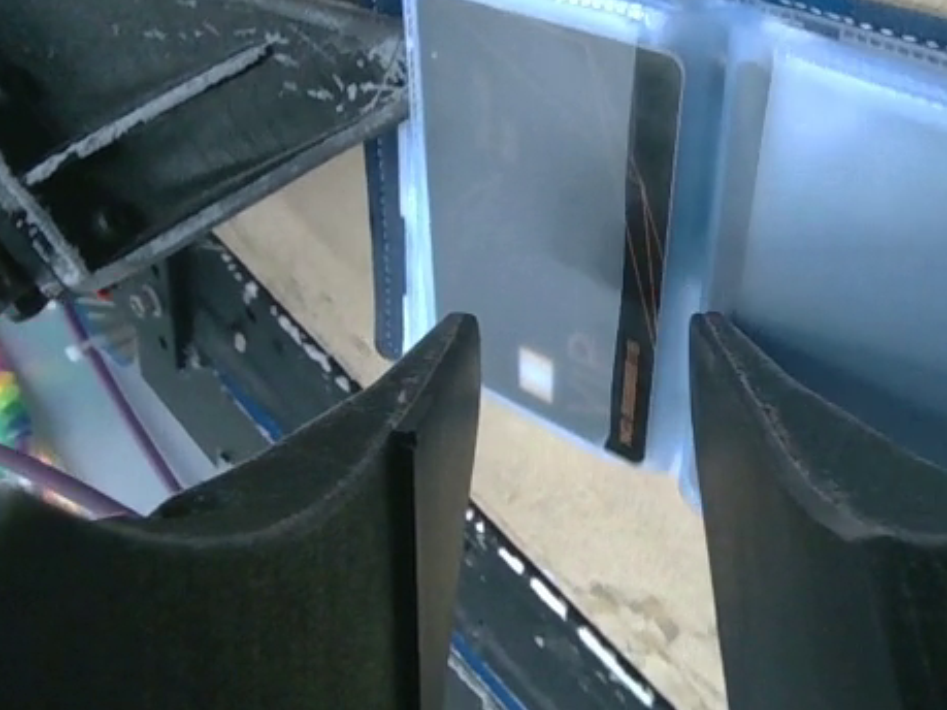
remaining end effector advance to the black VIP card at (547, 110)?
1.2in
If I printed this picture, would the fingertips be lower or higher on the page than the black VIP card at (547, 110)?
lower
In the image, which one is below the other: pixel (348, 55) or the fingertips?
the fingertips
